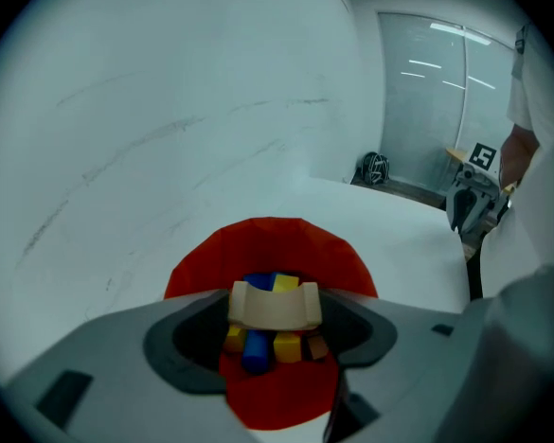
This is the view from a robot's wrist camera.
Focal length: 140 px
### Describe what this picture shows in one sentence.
A gripper holds a beige arch-shaped block over a red container with blue and yellow blocks on a white surface, while another gripper and part of a person are visible at the right.

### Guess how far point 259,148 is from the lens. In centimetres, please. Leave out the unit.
32.6

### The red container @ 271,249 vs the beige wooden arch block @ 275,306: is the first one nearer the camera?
no

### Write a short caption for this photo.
Gripper holding an arch block

